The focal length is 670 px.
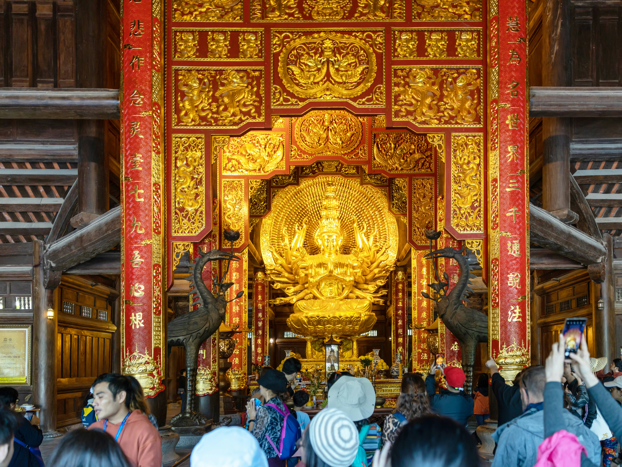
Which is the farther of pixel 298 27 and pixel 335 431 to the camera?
pixel 298 27

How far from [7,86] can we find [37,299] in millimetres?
2658

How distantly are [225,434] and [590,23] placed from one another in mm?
8062

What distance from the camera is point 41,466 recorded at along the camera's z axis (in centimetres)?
344

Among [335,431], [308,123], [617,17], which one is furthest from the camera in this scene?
[308,123]

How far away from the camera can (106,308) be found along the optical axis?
440 inches

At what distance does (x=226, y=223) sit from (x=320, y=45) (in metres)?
3.96

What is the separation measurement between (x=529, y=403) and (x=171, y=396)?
1135cm

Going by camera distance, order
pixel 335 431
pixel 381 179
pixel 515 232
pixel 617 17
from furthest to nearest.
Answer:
pixel 381 179, pixel 617 17, pixel 515 232, pixel 335 431

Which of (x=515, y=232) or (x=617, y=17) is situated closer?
(x=515, y=232)

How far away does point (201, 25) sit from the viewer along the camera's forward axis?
6662 mm

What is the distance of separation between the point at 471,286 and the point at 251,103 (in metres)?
3.92

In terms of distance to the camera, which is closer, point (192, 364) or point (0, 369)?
point (192, 364)

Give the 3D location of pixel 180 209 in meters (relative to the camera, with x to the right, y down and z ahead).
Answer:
(-1.28, -0.23, 6.56)

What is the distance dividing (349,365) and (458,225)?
5.54m

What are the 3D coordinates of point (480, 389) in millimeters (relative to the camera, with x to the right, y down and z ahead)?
(1723, 1578, 6750)

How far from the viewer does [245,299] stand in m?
10.6

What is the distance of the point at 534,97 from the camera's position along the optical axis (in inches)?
265

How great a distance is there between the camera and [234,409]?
10.4 m

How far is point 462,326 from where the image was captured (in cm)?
659

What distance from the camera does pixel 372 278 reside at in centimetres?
1252

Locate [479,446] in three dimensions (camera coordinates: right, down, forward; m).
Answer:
(1.59, 2.01, 6.28)

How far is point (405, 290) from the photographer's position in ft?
43.2
